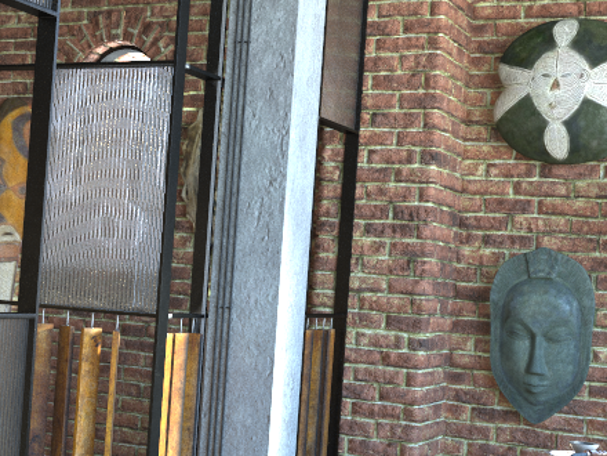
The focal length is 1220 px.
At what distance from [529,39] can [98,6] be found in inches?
76.2

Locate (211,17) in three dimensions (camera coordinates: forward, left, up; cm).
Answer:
(343, 26, 59)

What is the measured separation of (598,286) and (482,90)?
2.78 feet

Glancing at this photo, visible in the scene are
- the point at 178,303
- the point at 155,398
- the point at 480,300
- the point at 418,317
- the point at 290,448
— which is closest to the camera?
the point at 155,398

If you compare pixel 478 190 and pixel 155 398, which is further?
pixel 478 190

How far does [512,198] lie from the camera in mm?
4624

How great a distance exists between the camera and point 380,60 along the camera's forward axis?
4.46 meters

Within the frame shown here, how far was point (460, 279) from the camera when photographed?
4.67 meters

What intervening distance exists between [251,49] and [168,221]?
56 cm

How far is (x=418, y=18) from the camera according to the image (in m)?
4.42

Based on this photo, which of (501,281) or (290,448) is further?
(501,281)

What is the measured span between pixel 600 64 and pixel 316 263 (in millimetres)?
1211

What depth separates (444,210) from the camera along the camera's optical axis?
450 cm

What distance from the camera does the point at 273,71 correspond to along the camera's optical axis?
11.0ft

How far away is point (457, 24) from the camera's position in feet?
14.9

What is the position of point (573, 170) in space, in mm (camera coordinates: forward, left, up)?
(4542, -966, 206)

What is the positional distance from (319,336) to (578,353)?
941mm

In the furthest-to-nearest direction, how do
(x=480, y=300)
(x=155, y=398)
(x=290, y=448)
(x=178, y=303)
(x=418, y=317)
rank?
(x=178, y=303) > (x=480, y=300) > (x=418, y=317) > (x=290, y=448) > (x=155, y=398)

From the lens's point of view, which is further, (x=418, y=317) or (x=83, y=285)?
(x=418, y=317)

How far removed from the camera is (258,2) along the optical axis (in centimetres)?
338

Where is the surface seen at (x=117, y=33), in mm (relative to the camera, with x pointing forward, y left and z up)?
(5308, 819, 853)

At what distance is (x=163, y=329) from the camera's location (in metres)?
3.16

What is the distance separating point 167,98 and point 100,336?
2.18ft
